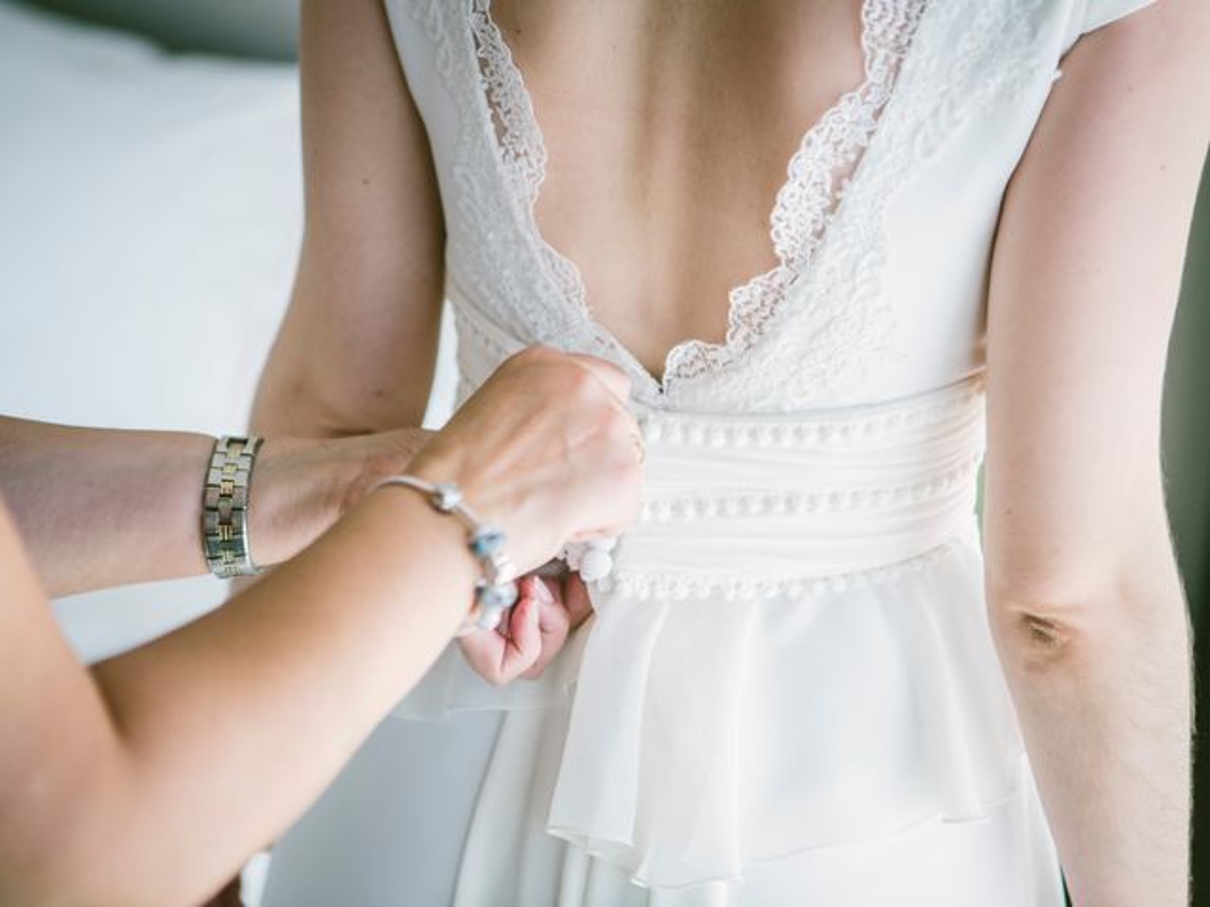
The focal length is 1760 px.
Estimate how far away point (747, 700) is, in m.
0.771
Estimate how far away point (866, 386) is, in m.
0.740
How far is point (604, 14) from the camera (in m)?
0.718
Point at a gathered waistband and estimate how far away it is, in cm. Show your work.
Position in the image: (783, 488)
Edge pixels: (462, 393), (972, 496)
Size in the image = √((972 - 462)² + (496 - 393)²) = 520 px
Actual size ≈ 22.7 cm
Depth = focal length · actual size / size in the image = 1760 · 22.7 / 520 = 76.8 cm
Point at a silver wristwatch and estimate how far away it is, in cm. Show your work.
Position in the image: (229, 507)
Edge pixels: (225, 579), (231, 437)
Size in the image = √((231 - 225)² + (579 - 437)²) = 142 px
Actual size ≈ 6.4 cm
Depth = focal length · actual size / size in the image = 1760 · 6.4 / 142 = 79.3 cm
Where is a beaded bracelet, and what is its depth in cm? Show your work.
Position in the image: (479, 547)
Edge pixels: (422, 479), (503, 615)
Size in the image = √((503 - 422)² + (615 - 479)²) = 158 px
Actual size ≈ 5.8 cm
Depth = focal length · actual size / size in the image = 1760 · 5.8 / 158 = 64.6 cm
